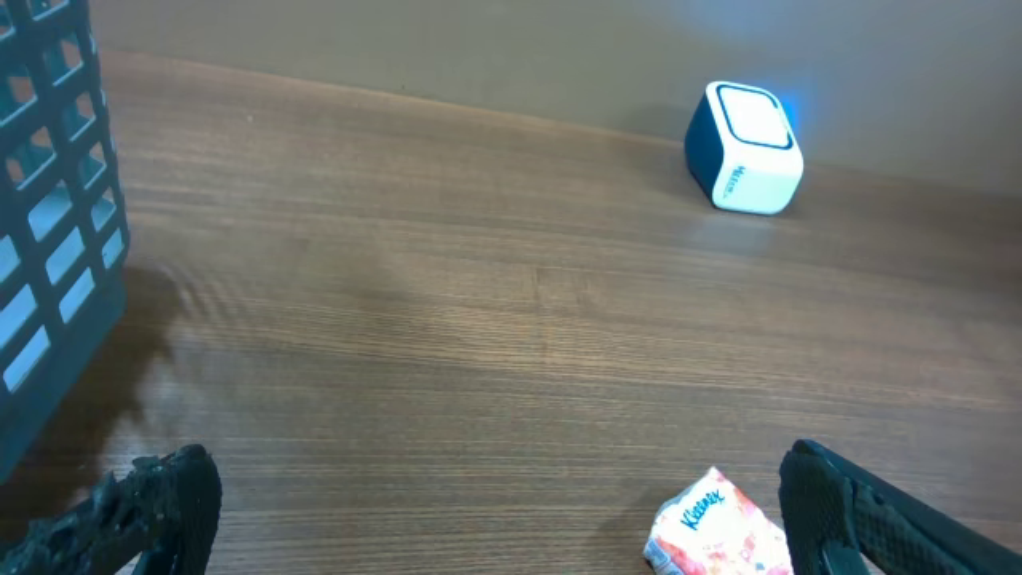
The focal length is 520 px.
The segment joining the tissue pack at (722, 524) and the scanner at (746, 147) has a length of 37.8 cm.
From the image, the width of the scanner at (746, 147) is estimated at 11.9 cm.
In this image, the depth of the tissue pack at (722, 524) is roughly 23.0 cm.
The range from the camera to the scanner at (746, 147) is 49.2 cm.
